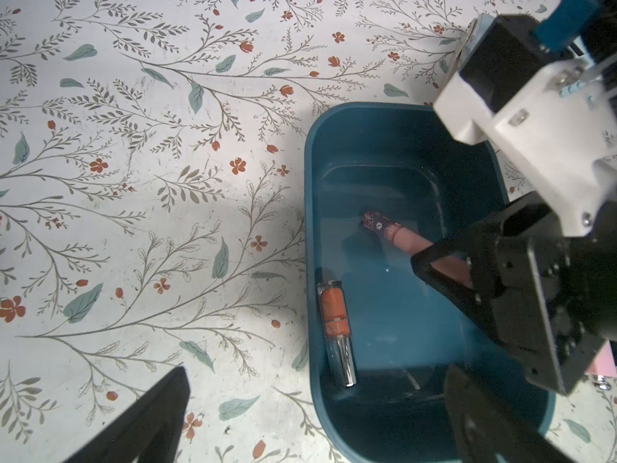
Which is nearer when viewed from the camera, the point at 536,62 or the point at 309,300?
the point at 536,62

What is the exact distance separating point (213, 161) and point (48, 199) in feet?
0.47

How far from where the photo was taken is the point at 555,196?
0.350 ft

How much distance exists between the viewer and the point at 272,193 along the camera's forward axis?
0.26 metres

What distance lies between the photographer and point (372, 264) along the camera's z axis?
24.3 cm

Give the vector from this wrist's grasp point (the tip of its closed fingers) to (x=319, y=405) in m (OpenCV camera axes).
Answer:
(0.004, 0.043, 0.053)

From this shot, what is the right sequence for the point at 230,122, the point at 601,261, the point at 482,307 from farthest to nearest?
the point at 230,122
the point at 482,307
the point at 601,261

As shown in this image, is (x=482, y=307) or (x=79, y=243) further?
(x=79, y=243)

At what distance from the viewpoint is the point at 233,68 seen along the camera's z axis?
0.30 meters

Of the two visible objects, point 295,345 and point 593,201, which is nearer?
point 593,201

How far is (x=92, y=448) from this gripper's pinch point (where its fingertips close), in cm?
6.3

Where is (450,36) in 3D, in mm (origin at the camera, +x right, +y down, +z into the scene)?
(197, -253, 353)

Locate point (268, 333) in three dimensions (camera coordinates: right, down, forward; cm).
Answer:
(-3.3, 8.1, 22.1)

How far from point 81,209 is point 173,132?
4.13 inches

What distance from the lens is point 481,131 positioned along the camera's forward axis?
0.406ft

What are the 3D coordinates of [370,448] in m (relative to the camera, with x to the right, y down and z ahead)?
(0.037, 0.121, 0.152)

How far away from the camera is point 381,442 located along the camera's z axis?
0.16 meters

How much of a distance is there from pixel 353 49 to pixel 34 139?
35.1 cm

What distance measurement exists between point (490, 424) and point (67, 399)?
0.880ft

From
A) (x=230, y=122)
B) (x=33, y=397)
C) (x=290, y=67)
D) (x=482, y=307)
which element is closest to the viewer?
(x=482, y=307)

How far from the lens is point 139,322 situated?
0.21 m

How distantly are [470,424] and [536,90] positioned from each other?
0.403 ft

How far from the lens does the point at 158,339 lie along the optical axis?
0.696 feet

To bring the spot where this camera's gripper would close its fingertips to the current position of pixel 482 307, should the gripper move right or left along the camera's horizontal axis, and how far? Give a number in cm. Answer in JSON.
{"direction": "right", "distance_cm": 8.7}

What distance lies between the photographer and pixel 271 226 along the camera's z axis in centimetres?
24.8

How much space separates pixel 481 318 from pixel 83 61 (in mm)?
420

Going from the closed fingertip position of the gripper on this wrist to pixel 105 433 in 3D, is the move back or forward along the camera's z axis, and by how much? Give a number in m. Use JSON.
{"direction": "back", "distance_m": 0.028}
